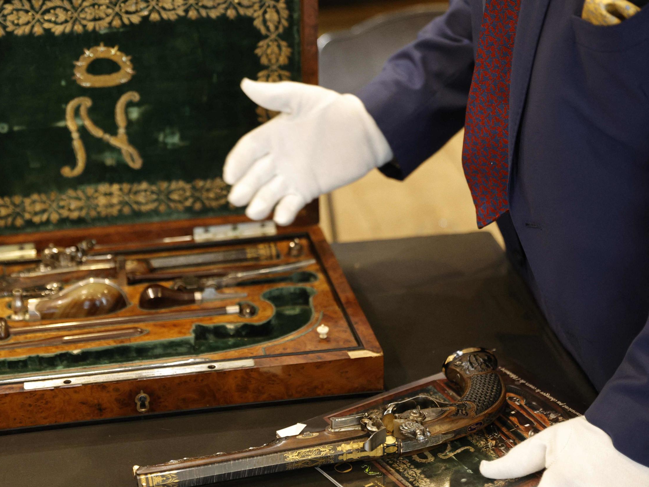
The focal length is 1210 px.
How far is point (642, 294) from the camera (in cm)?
107.4
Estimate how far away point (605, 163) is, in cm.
104.0
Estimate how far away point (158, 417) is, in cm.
117.6
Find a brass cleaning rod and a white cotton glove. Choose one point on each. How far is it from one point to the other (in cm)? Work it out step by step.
Brass cleaning rod: pixel (126, 320), depth ≈ 125.6 cm
White cotton glove: pixel (301, 149), depth ≈ 128.7 cm
Offset in the image plane ≈ 25.7 cm
Depth offset = 128.7 − 125.6 = 3.1 cm
Distance = √(offset in the image plane² + depth offset²) = √(25.7² + 3.1²) = 25.9 cm
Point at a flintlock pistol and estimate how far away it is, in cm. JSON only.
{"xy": [353, 433], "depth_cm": 108.3}
